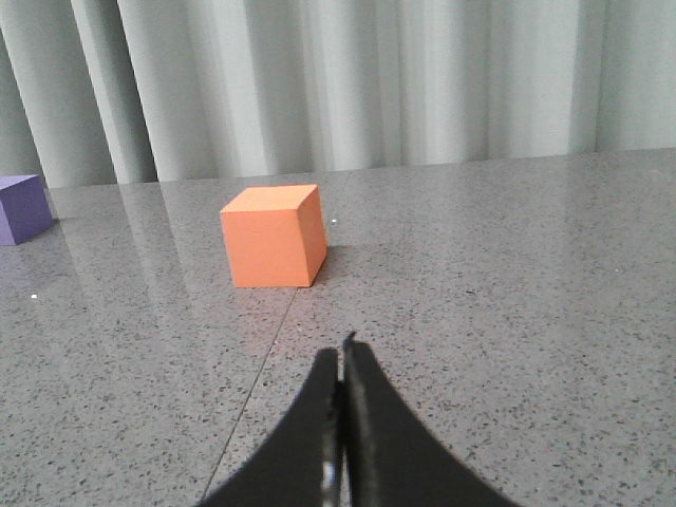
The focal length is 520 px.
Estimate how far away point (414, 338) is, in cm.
31.1
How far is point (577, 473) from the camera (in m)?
0.211
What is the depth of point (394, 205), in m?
0.549
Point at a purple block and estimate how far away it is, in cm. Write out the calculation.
Pixel: (24, 208)
Opposite edges: (26, 175), (26, 239)
Apparent size = 239 - 175 = 64 px
Physical size ≈ 6.7 cm
Distance = focal length · physical size / apparent size = 520 · 6.7 / 64 = 54.4 cm
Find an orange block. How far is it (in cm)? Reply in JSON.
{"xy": [273, 224], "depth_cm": 37.6}
